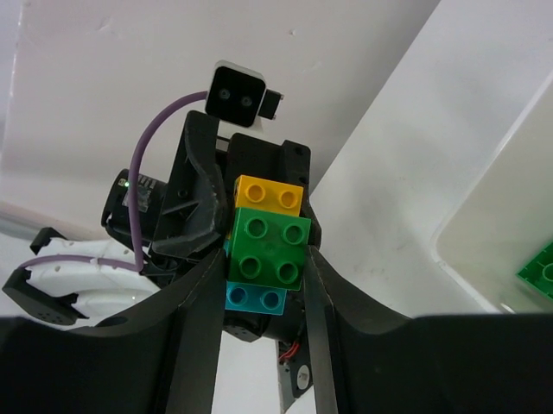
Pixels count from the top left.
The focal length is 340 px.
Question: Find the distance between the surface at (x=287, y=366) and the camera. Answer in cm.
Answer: approx. 49.8 cm

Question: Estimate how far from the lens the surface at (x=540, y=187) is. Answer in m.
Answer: approx. 0.210 m

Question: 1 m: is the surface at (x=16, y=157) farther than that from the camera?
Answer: no

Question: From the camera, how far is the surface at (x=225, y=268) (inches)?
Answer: approx. 5.3 in

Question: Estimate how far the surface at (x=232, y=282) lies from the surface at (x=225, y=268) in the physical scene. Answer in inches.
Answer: approx. 0.6 in

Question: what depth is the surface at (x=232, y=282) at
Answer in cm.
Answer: approx. 14.7 cm

